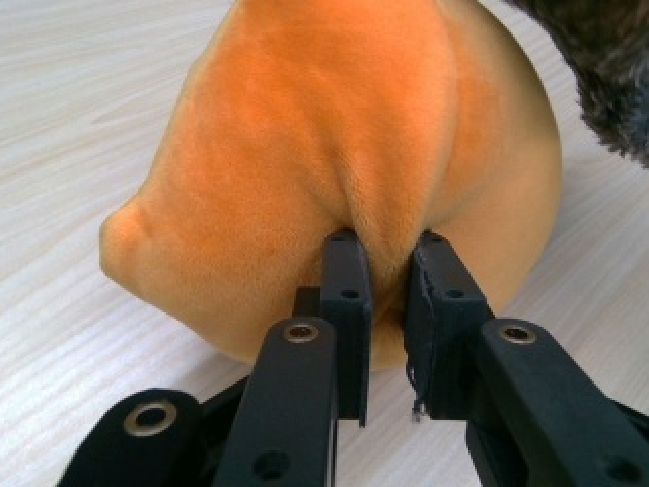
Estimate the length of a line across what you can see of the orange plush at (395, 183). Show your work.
Real size ~ 12.3 cm
Endpoints: (145, 183), (558, 183)
Size in the image = 558 - 145 = 413 px
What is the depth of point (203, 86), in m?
0.099
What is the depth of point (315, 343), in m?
0.070
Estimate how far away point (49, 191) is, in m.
0.207
